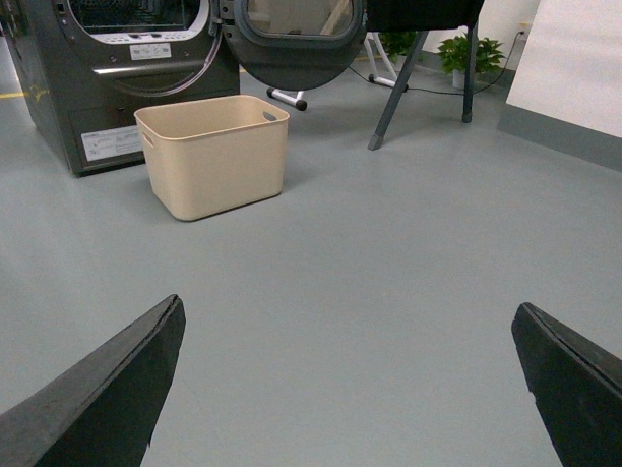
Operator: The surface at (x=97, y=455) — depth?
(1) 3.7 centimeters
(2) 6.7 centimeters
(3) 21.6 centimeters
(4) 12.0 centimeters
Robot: 2
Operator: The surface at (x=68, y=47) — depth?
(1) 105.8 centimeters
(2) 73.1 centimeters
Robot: 1
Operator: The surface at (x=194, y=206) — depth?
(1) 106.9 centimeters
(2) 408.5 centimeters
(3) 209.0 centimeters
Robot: 1
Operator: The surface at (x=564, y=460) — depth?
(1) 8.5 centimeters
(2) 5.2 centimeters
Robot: 1
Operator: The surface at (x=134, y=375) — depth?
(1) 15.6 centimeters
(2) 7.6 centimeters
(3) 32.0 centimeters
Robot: 2
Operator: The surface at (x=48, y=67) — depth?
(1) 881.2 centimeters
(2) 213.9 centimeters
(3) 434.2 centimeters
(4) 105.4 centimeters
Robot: 4
